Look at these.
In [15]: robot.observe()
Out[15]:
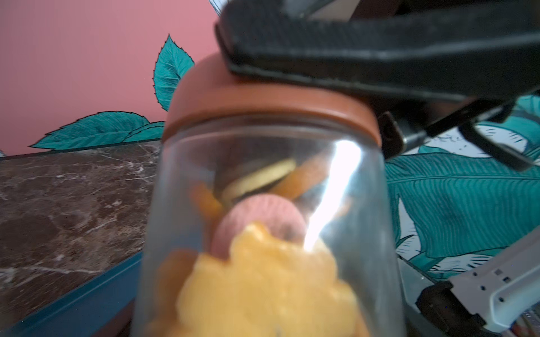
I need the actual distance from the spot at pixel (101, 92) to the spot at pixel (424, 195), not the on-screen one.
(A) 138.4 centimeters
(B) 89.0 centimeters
(B) 89.0 centimeters
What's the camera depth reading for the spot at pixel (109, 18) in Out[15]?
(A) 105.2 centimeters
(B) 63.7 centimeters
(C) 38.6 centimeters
(C) 38.6 centimeters
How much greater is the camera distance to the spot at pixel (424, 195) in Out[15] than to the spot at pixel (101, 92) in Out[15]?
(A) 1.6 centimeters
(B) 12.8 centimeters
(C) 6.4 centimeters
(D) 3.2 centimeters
(B) 12.8 centimeters
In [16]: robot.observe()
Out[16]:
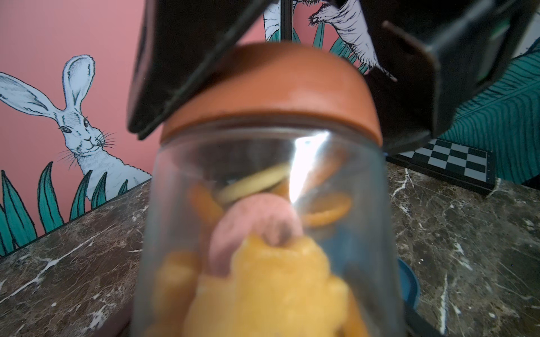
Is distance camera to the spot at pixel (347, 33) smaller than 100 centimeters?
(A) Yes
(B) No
(A) Yes
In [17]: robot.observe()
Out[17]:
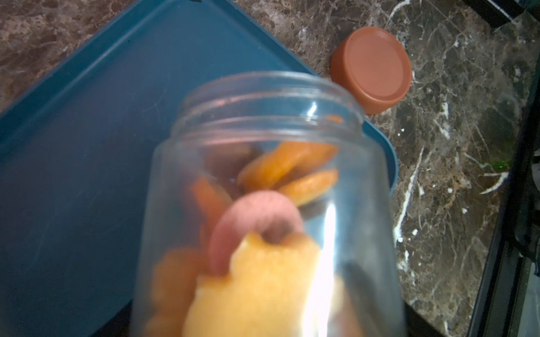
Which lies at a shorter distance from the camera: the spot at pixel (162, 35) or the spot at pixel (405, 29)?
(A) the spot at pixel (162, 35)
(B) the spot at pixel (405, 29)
(A) the spot at pixel (162, 35)
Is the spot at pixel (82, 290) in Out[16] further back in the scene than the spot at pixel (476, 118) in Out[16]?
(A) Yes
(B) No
(B) No
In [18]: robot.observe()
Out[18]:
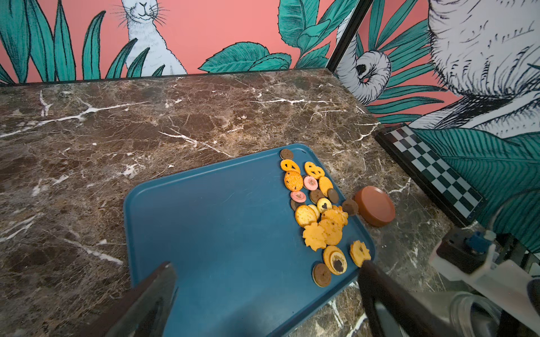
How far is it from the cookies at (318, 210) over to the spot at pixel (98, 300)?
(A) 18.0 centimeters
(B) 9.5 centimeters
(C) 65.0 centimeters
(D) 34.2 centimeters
(D) 34.2 centimeters
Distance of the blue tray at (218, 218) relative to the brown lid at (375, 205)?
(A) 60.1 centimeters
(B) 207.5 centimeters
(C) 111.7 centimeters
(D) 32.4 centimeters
(D) 32.4 centimeters
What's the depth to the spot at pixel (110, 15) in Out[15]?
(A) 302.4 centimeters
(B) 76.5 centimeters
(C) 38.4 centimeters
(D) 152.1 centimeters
(C) 38.4 centimeters
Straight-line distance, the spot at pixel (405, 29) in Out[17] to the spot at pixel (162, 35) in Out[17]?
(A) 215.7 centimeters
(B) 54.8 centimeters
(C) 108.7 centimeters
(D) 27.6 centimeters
(D) 27.6 centimeters
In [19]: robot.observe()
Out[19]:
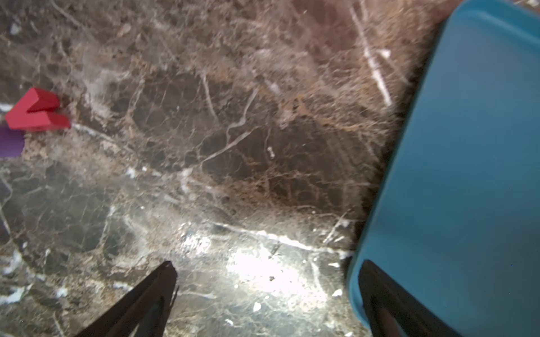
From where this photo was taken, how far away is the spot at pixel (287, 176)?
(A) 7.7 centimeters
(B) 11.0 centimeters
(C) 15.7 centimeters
(C) 15.7 centimeters
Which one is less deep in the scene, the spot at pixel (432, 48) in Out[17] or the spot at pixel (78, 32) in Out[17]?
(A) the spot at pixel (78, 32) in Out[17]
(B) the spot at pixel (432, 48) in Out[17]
(A) the spot at pixel (78, 32) in Out[17]
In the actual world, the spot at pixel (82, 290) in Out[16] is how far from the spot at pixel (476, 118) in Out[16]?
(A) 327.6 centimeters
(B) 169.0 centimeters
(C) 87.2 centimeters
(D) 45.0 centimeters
(C) 87.2 centimeters
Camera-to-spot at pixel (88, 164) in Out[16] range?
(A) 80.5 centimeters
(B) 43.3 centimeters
(B) 43.3 centimeters
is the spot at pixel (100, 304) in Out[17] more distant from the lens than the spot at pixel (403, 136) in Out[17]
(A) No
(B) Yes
(A) No
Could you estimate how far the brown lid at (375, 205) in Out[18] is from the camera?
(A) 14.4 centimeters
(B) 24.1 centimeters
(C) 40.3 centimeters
(C) 40.3 centimeters
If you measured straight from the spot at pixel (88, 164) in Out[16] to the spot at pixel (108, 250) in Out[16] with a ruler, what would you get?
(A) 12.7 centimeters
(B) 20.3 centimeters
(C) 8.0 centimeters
(B) 20.3 centimeters
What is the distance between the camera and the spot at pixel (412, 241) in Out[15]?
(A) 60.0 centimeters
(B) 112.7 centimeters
(A) 60.0 centimeters
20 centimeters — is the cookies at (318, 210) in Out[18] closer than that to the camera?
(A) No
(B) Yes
(A) No
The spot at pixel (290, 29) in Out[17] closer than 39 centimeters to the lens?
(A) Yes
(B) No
(A) Yes
